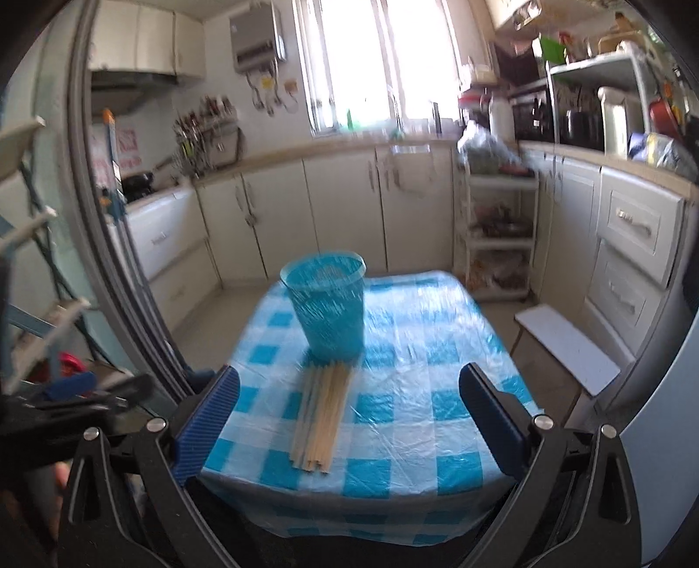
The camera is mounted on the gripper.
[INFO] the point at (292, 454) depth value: 1.0 feet
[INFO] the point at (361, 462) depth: 1.0 feet
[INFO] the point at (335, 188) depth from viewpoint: 4.2 feet
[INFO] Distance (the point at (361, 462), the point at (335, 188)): 4.1 feet
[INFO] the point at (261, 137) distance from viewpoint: 5.3 feet
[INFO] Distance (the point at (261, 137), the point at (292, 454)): 6.4 feet
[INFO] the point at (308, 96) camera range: 4.8 feet
